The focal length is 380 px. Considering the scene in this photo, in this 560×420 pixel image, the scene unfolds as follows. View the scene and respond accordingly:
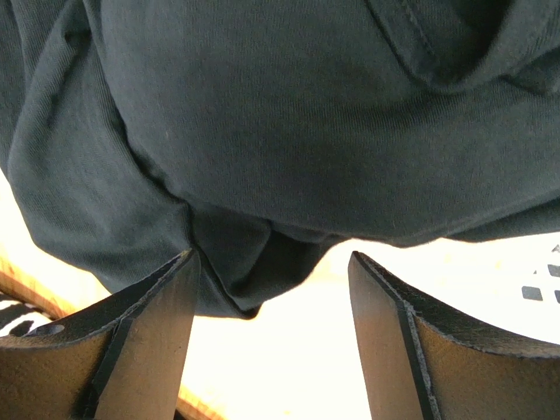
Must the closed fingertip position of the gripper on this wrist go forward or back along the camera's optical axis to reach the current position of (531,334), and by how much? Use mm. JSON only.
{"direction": "forward", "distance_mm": 81}

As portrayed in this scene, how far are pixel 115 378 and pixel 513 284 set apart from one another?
0.229 metres

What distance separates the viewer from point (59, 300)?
1.372 ft

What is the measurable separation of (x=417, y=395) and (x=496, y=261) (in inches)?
6.91

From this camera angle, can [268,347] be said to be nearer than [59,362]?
No

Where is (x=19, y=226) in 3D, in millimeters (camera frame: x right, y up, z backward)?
(-278, -18, -397)

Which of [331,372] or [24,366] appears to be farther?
[331,372]

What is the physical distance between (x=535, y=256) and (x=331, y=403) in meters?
0.201

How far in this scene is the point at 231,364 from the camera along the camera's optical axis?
34.9cm

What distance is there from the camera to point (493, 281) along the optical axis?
0.227m

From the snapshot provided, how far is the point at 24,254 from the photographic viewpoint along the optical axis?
413 mm

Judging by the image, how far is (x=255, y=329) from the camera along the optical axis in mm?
320

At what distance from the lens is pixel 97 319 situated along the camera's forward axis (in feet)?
0.261

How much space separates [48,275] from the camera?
0.410 m

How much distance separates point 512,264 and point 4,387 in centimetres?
24.2

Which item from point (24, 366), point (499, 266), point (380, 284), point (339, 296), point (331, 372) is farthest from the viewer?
point (331, 372)

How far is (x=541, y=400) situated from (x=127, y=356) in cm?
7.0

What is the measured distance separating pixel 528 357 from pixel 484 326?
0.040 meters

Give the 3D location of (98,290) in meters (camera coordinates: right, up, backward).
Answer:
(-0.186, -0.082, -0.384)

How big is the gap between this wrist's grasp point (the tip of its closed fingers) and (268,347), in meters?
0.199

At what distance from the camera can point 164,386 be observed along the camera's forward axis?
102 millimetres

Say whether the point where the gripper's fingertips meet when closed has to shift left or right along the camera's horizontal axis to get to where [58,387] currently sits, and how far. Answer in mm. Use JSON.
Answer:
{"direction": "left", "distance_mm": 29}

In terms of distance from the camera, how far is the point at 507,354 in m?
0.048

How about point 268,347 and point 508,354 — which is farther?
point 268,347

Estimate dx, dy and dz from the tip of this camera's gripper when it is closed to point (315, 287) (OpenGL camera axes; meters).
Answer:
(0.029, -0.037, -0.132)

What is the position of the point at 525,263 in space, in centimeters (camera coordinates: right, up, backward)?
(14.1, -3.1, -21.7)

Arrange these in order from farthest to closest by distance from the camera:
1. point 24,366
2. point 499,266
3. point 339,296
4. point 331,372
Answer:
1. point 331,372
2. point 339,296
3. point 499,266
4. point 24,366
